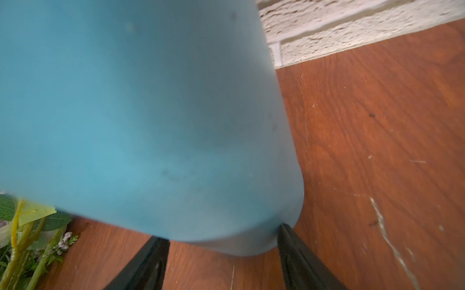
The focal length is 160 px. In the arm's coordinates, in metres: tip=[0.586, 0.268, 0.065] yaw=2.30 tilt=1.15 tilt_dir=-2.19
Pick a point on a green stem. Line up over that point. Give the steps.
Green stem: at (55, 239)
Going straight down, the gripper lands at: (249, 243)
Gap right in the image: about -0.262 m
Gap up in the image: about 0.016 m
Image right, in the arm's axes = (cos(yaw), sin(yaw)) = (cos(2.30), sin(2.30)) = (-0.666, 0.746)
Image up, in the arm's axes = (-sin(yaw), cos(yaw)) = (-0.746, -0.666)
Move = gap right * image right + gap up * image up = -0.262 * (-0.666, 0.746) + 0.016 * (-0.746, -0.666) = (0.163, -0.206) m
New position = tip + move = (0.586, 0.268) + (0.163, -0.206) = (0.749, 0.062) m
Distance to move = sqrt(0.163^2 + (-0.206)^2) = 0.263 m
Lined up before the move (within 0.02 m)? 0.263 >= 0.02, so no
